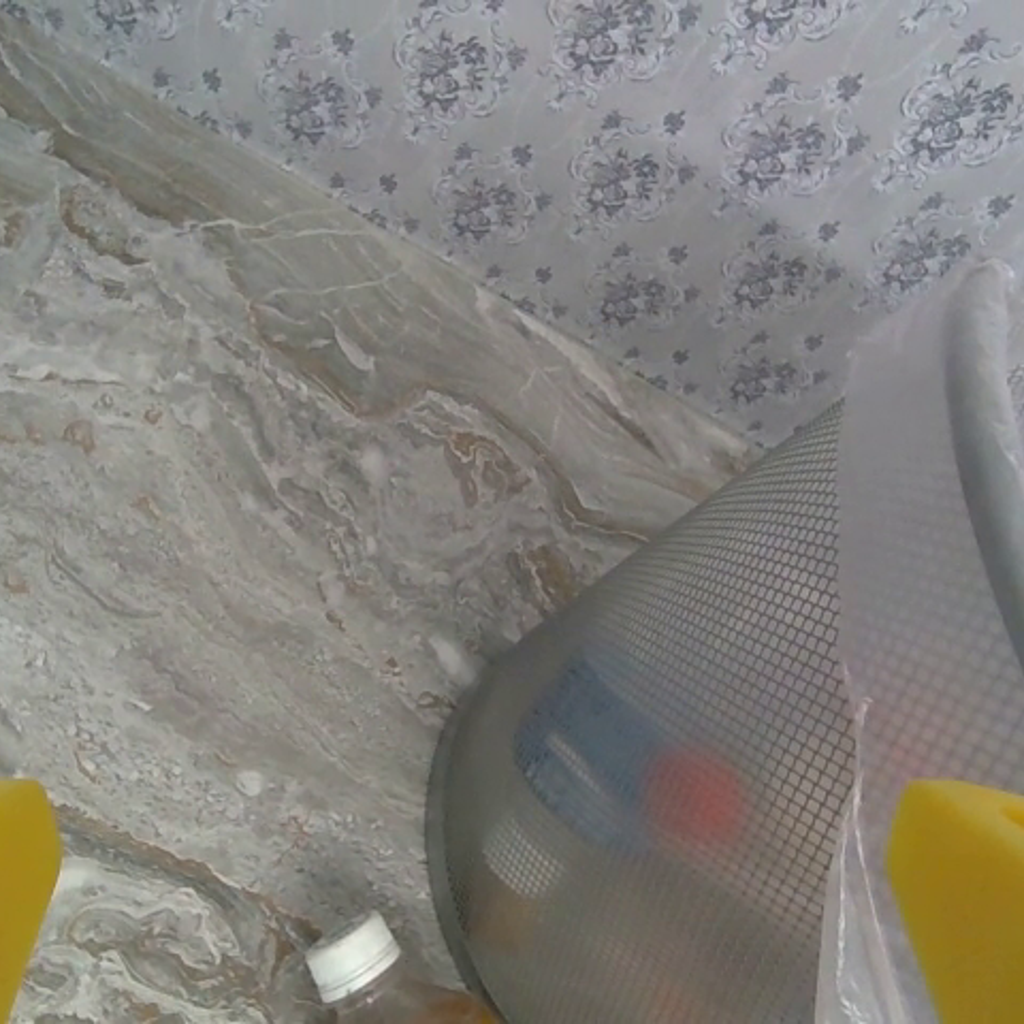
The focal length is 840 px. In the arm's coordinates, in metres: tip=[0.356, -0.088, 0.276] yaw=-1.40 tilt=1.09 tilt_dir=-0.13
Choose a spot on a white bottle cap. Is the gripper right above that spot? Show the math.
White bottle cap: at (353, 956)
Spot straight below the gripper: (97, 965)
Offset right in the image ≈ 0.075 m
Offset up in the image ≈ 0.002 m
Image right, in the arm's axes = (cos(yaw), sin(yaw)) = (cos(-1.40), sin(-1.40)) = (0.170, -0.985)
Image up, in the arm's axes = (-sin(yaw), cos(yaw)) = (0.985, 0.170)
Move = offset right * image right + offset up * image up = 0.075 * (0.170, -0.985) + 0.002 * (0.985, 0.170) = (0.015, -0.074) m
Goal = tip + move = (0.356, -0.088) + (0.015, -0.074) = (0.371, -0.162) m
Length of the move = sqrt(0.015^2 + (-0.074)^2) = 0.076 m
Lined up (within 0.02 m)? 0.076 >= 0.02, so no
